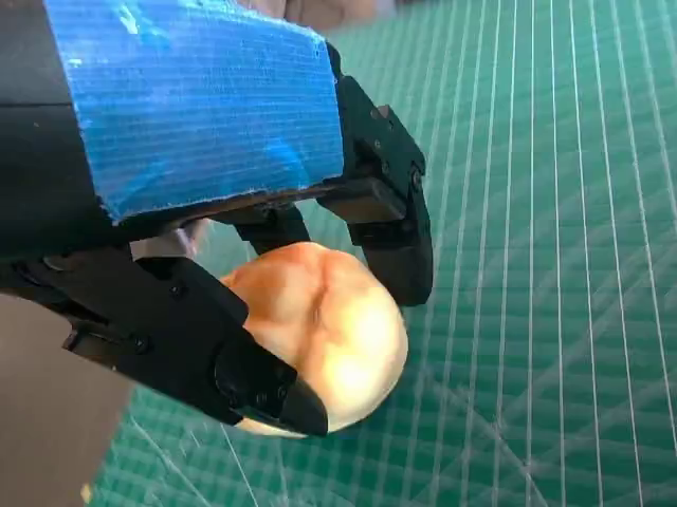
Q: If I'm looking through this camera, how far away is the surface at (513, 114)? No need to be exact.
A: 0.21 m
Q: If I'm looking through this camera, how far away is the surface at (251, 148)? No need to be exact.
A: 0.07 m
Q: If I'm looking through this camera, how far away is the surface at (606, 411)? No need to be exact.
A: 0.13 m
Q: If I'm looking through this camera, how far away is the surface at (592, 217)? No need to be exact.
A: 0.16 m
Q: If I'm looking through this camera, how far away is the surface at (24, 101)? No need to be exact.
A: 0.05 m
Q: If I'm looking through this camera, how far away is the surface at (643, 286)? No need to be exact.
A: 0.14 m
